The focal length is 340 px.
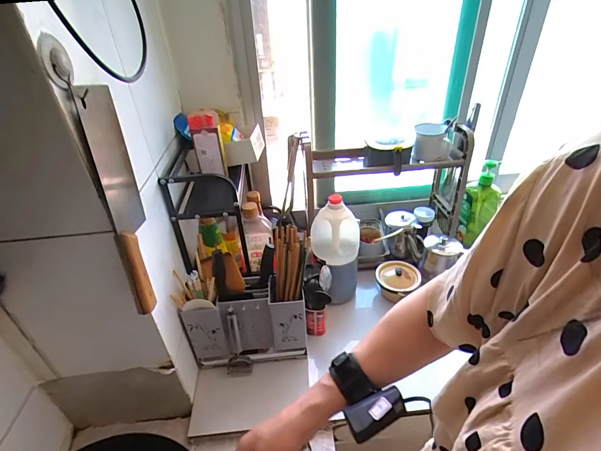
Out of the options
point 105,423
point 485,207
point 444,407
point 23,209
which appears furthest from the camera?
point 485,207

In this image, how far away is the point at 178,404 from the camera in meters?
0.691

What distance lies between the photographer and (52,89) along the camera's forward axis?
34.5 centimetres

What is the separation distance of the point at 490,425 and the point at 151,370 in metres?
0.573

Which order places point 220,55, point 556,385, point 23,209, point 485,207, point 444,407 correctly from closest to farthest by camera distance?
point 556,385, point 444,407, point 23,209, point 220,55, point 485,207

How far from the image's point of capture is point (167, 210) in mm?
659

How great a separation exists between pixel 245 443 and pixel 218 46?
2.643 feet

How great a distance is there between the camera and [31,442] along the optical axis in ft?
2.102

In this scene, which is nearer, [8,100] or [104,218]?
[8,100]

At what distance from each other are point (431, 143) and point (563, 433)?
2.656 feet

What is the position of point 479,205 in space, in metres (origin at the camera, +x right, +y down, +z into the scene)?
(0.542, -0.060, 1.022)

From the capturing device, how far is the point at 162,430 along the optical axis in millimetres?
683

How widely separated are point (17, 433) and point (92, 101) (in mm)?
639

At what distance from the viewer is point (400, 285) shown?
91.4 centimetres

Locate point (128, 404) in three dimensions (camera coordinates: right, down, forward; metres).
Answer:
(-0.343, 0.355, 0.671)

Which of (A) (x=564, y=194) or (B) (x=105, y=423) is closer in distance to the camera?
(A) (x=564, y=194)

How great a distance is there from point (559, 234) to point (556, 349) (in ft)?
0.233

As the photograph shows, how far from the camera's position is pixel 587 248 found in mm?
197

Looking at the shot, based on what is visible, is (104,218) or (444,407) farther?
(104,218)

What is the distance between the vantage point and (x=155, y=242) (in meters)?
0.639

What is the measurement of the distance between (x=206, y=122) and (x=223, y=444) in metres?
0.657

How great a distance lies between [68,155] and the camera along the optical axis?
15.21 inches

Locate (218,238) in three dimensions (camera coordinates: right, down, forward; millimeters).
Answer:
(-191, 31, 783)
